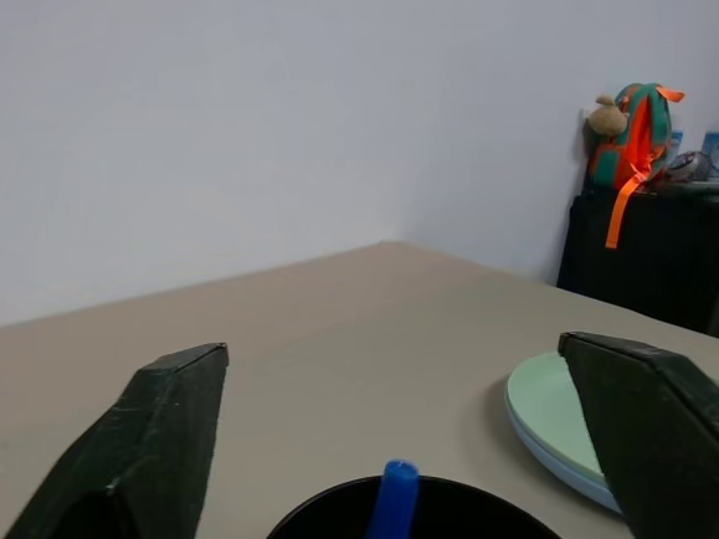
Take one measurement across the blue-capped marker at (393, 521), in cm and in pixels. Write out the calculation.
Real size ≈ 1.6 cm
Edges: (371, 518), (411, 525)
Size in pixels = √((411 - 371)² + (525 - 518)²) = 41 px
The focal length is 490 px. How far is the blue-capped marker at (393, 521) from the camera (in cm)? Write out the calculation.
Depth = focal length × real size / size in pixels = 490 × 1.6 / 41 = 19.1 cm
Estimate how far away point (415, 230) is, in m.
0.855
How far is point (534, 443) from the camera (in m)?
0.315
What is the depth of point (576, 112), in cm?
101.5
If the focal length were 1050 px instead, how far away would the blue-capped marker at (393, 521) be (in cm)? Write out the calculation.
Depth = focal length × real size / size in pixels = 1050 × 1.6 / 41 = 41.0 cm
